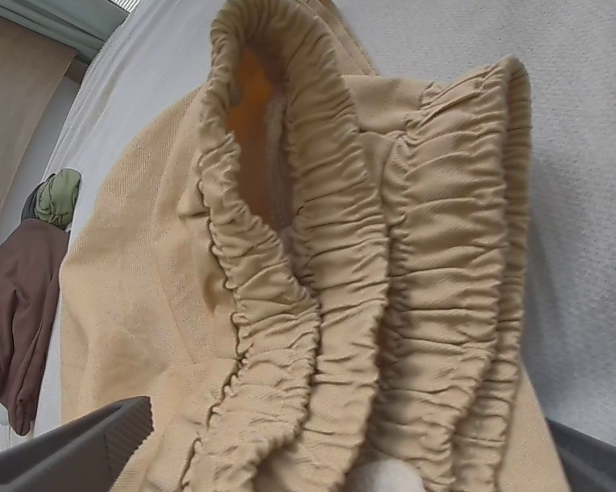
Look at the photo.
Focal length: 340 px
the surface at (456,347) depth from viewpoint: 7 centimetres
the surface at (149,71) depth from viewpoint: 38 centimetres
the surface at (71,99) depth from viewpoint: 104 centimetres
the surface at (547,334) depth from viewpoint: 7 centimetres
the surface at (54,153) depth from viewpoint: 80 centimetres
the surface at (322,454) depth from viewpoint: 6 centimetres
